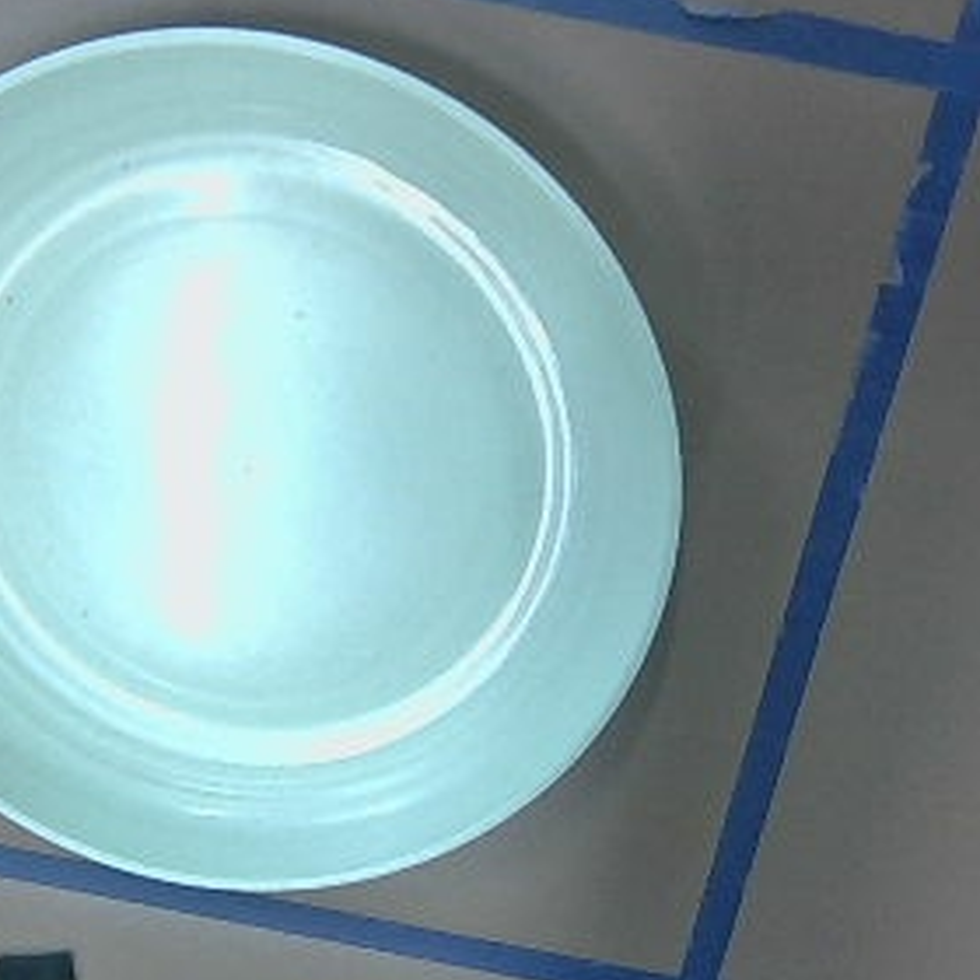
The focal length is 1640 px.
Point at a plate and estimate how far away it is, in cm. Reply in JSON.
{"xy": [232, 439], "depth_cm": 37.6}
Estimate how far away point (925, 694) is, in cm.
39.3
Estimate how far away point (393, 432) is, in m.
0.372
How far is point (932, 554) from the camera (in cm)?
38.0
